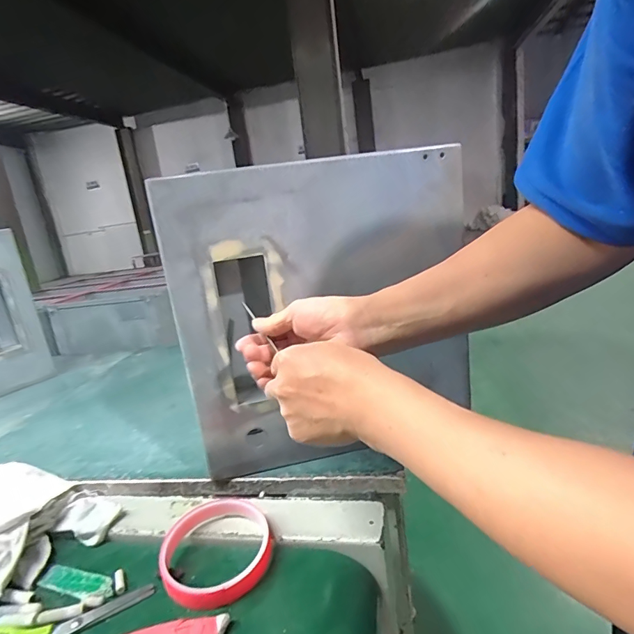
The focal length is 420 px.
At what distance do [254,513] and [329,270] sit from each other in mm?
237

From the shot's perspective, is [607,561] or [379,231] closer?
[607,561]

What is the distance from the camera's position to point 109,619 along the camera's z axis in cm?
30.1

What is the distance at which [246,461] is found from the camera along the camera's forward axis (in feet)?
1.49

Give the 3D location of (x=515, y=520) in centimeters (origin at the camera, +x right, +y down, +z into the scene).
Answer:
(8.3, 8.5, 17.5)

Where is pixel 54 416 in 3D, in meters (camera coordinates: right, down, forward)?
(-0.427, 0.161, 0.674)

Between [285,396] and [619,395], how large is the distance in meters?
1.73

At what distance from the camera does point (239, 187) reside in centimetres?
38.4

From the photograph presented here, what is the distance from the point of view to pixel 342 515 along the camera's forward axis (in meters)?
0.36

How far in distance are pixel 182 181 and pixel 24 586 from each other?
0.36 metres

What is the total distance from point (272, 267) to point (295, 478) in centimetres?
22.4

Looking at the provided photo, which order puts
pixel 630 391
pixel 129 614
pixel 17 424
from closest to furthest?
pixel 129 614 → pixel 17 424 → pixel 630 391

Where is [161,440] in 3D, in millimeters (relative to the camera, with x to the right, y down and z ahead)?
(-207, 165, 554)

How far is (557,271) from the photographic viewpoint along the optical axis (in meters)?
0.32

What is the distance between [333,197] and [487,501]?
11.63 inches

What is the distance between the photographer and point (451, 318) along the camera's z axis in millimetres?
320

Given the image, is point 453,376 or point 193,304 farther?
point 453,376

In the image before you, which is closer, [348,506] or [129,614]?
[129,614]

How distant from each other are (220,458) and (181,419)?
7.32 inches

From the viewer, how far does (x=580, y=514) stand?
0.16 metres

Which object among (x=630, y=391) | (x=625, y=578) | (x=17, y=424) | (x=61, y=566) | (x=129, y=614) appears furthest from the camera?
(x=630, y=391)

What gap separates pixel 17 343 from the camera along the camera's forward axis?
848mm

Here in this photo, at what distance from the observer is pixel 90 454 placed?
1.785ft
